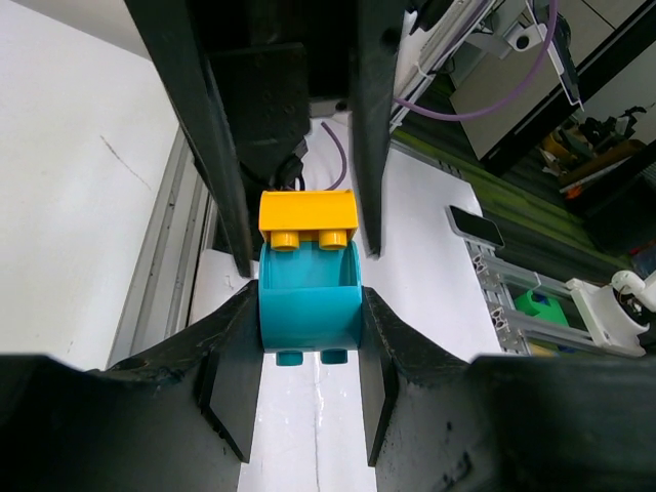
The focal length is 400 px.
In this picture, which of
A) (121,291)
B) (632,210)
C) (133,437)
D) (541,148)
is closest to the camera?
(133,437)

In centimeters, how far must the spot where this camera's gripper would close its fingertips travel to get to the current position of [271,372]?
31.6

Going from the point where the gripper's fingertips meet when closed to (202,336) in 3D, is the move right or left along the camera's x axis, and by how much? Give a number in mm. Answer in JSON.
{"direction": "left", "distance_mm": 23}

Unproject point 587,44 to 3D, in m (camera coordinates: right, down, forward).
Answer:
(1.810, -1.427, 2.770)

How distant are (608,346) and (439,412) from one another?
38.14 inches

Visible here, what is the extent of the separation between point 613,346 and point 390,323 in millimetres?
932

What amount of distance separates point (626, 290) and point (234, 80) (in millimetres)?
977

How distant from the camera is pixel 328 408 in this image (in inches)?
17.81

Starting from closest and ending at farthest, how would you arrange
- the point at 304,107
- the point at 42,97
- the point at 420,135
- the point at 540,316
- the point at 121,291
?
the point at 304,107 < the point at 121,291 < the point at 42,97 < the point at 540,316 < the point at 420,135

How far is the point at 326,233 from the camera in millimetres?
131

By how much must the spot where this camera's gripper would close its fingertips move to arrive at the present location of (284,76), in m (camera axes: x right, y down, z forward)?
(-0.012, -0.089, 0.018)

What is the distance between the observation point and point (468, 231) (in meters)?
0.82

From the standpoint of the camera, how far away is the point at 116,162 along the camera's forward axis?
50.0 centimetres

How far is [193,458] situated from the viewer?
0.07 metres

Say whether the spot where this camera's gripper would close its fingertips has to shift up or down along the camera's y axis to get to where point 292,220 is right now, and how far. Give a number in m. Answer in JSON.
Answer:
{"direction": "up", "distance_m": 0.026}

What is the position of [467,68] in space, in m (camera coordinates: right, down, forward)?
(1.305, -1.692, 3.727)

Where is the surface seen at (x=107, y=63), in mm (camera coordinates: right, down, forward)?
(-330, -279, 595)

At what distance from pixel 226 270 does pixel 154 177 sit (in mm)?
160

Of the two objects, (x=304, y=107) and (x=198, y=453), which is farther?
(x=304, y=107)

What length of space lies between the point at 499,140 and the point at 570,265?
1.20 meters

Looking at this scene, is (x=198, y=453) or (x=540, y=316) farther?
(x=540, y=316)

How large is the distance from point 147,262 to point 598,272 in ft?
13.24

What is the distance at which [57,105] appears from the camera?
0.51 m

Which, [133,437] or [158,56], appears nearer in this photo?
[133,437]

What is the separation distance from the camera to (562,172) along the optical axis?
14.197ft

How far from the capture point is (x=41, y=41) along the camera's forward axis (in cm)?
55.3

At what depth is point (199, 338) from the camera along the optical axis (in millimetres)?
91
